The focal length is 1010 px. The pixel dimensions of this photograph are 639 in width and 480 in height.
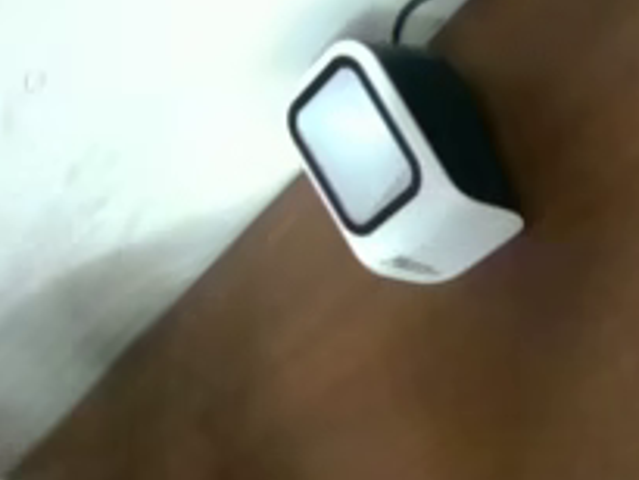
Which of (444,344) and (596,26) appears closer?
(596,26)

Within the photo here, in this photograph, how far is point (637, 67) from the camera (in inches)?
19.08

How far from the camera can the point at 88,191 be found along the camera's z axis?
0.71 m

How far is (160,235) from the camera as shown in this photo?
2.588ft

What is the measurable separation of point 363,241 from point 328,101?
0.08 metres

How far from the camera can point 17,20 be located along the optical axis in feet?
1.80

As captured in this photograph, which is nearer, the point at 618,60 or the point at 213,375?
the point at 618,60

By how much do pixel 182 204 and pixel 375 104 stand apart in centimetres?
25.0

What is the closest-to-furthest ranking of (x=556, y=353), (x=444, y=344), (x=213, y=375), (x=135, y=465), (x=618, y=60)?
(x=618, y=60) < (x=556, y=353) < (x=444, y=344) < (x=213, y=375) < (x=135, y=465)

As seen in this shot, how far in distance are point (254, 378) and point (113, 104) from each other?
25.5 centimetres

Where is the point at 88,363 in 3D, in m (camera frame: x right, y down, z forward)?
(-0.199, 0.111, 0.981)

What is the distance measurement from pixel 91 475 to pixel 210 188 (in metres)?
0.43

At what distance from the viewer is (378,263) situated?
0.57 m

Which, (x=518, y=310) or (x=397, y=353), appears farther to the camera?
(x=397, y=353)

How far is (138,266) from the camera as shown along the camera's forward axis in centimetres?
82.3

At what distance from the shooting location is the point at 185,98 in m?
0.64

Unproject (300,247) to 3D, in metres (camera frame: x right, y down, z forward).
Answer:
(-0.010, 0.005, 0.738)

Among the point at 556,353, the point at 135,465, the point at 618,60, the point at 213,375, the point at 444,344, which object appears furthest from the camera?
the point at 135,465

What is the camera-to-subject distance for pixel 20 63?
0.58 metres

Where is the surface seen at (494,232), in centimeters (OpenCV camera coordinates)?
(9.6, -0.4, 55.0)

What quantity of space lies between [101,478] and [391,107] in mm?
623

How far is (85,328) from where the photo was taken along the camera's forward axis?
916 millimetres

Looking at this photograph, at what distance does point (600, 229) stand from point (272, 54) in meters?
0.22
